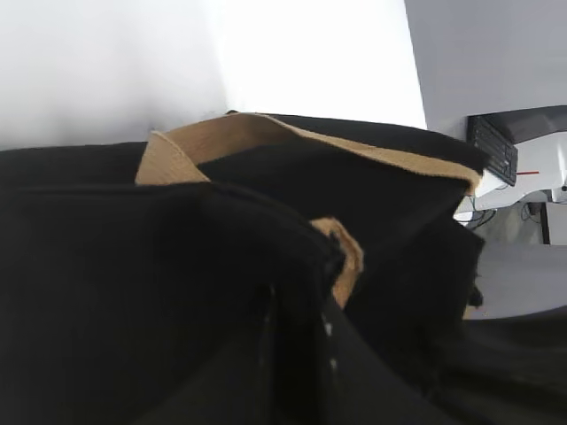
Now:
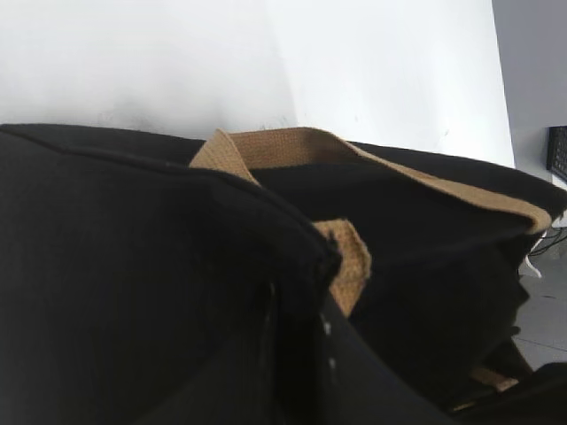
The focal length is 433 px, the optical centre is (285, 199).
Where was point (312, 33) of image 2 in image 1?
[203, 22]
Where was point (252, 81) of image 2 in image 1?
[133, 76]
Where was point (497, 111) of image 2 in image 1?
[411, 102]
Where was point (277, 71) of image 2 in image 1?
[164, 64]
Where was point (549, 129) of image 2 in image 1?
[468, 118]
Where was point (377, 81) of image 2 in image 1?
[282, 75]
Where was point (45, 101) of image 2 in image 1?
out of view
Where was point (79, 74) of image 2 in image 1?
out of view
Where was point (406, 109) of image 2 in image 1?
[315, 103]
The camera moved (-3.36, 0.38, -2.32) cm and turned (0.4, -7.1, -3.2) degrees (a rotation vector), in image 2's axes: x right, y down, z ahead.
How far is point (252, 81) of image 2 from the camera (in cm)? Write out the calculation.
In image 1: (133, 76)
Lens distortion: small
Without the rotation = (133, 76) rotated by (-0.4, 7.1, 3.2) degrees = (198, 77)
Parallax in x = 198 - 252 = -54 px
Pixels from centre = 198 - 285 = -87 px
Depth = (focal length × move right - pixels from centre × move ahead) / parallax = (433 × (-3.36) - (-87) × (-2.32)) / (-54) = (-1454.88 - 201.84) / (-54) = -1656.72 / (-54) = 30.7 cm
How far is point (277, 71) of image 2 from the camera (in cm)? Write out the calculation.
In image 1: (164, 64)
Lens distortion: small
Without the rotation = (164, 64) rotated by (-0.4, 7.1, 3.2) degrees = (228, 66)
Parallax in x = 228 - 277 = -49 px
Pixels from centre = 228 - 285 = -57 px
Depth = (focal length × move right - pixels from centre × move ahead) / parallax = (433 × (-3.36) - (-57) × (-2.32)) / (-49) = (-1454.88 - 132.24) / (-49) = -1587.12 / (-49) = 32.4 cm
